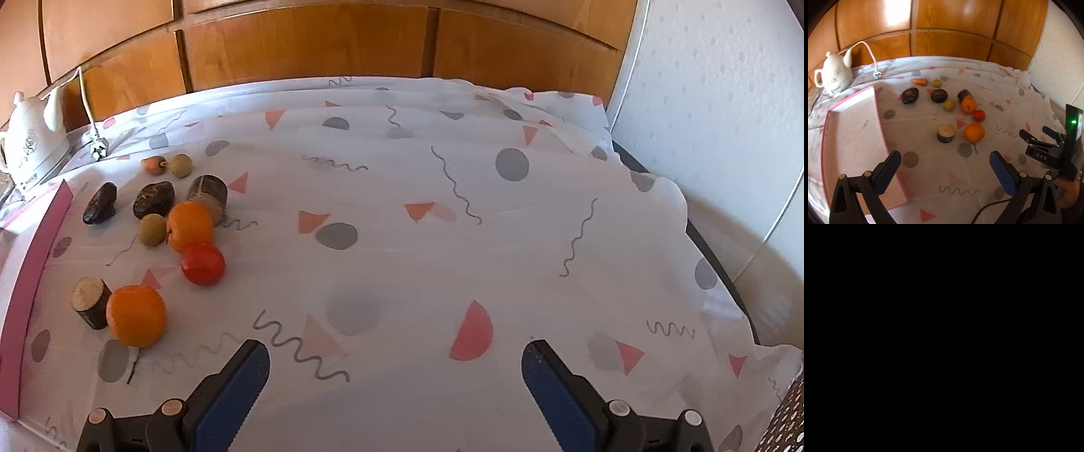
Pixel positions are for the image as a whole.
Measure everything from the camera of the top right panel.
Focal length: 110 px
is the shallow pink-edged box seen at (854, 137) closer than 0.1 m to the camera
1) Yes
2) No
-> 2) No
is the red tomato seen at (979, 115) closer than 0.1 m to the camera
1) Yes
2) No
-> 2) No
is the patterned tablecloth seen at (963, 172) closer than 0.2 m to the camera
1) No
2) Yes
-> 2) Yes
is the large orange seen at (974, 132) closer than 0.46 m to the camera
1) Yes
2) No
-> 1) Yes
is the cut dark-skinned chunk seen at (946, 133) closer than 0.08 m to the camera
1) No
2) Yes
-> 1) No
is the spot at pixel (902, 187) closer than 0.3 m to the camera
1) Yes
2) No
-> 1) Yes
